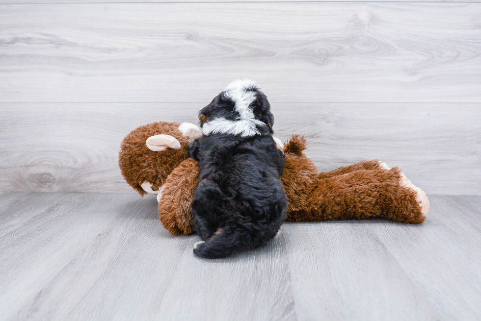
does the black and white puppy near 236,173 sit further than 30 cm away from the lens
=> Yes.
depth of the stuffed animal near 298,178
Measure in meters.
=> About 0.767 m.
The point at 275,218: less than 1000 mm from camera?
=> Yes.
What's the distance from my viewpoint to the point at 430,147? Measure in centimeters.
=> About 89.7 cm.
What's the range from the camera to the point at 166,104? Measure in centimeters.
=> About 89.0 cm.
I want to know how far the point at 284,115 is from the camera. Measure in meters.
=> About 0.884 m.
